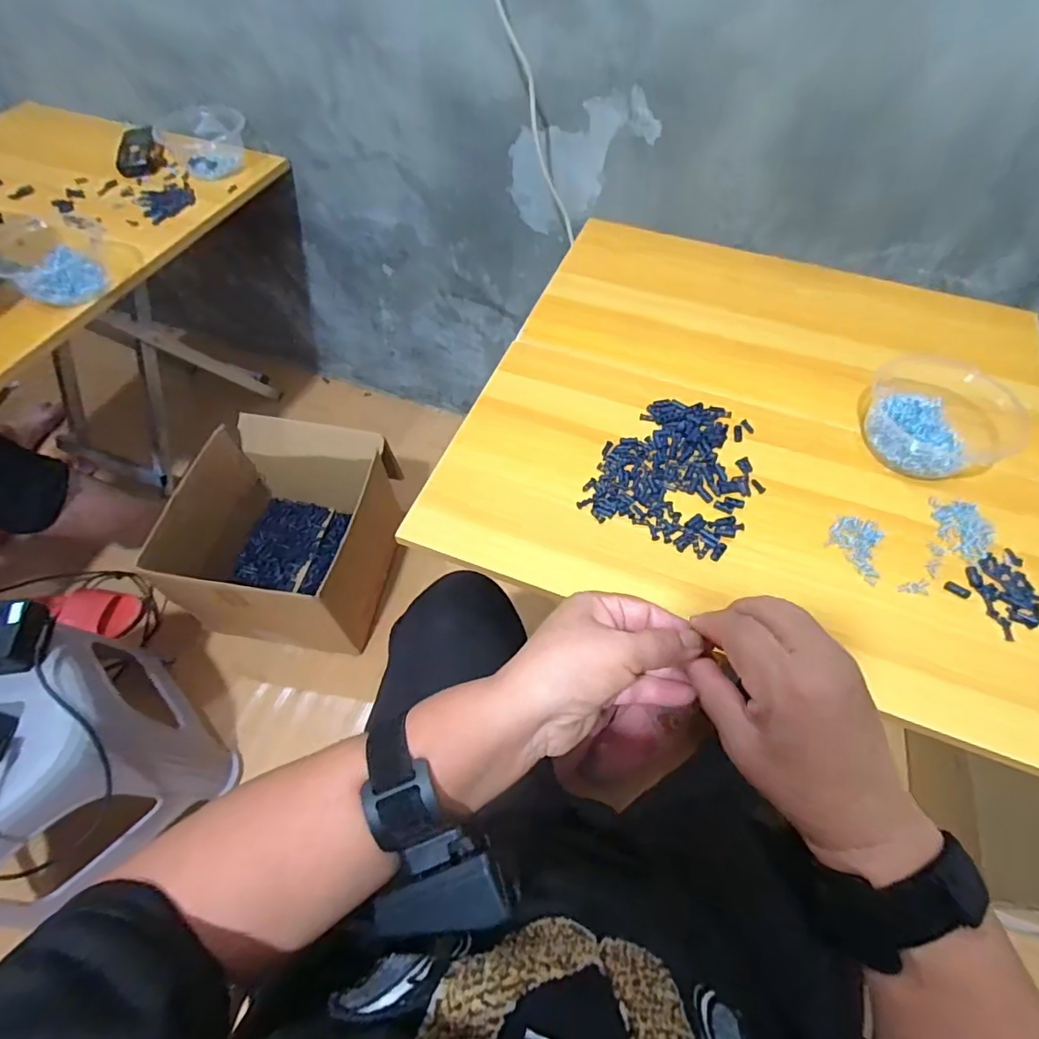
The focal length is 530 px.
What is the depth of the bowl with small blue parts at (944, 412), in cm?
52.3
